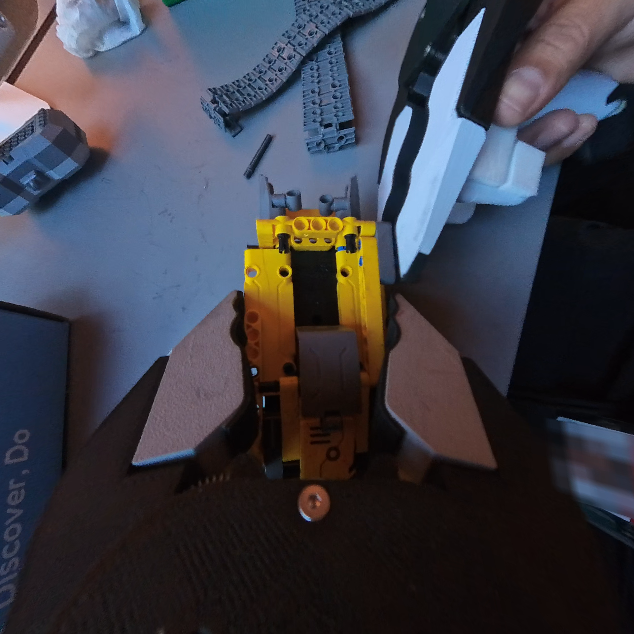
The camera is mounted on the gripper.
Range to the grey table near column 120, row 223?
Around 238 mm.

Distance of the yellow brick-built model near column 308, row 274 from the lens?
Around 133 mm.

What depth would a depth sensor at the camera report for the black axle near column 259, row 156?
Around 220 mm.

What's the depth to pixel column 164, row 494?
Around 54 mm.

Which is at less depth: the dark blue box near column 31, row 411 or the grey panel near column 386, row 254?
The grey panel.

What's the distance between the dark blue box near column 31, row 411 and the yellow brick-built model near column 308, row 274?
Around 213 mm.

